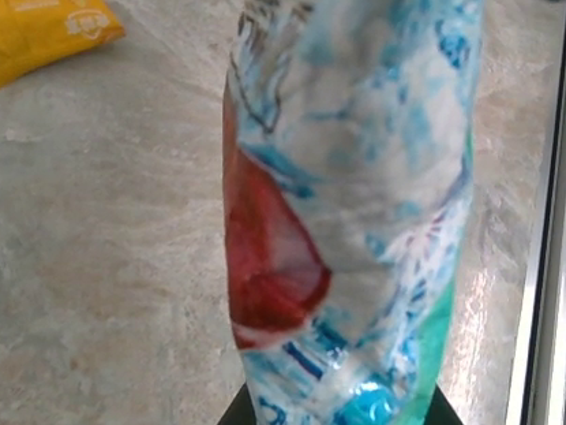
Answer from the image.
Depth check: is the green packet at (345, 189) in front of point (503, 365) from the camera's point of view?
yes
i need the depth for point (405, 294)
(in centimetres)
6.0 cm
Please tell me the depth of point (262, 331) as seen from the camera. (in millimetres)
63 mm
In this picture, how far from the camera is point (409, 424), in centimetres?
6.2 cm
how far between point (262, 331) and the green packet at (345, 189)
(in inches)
0.8 in
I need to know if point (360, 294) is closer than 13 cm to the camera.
yes
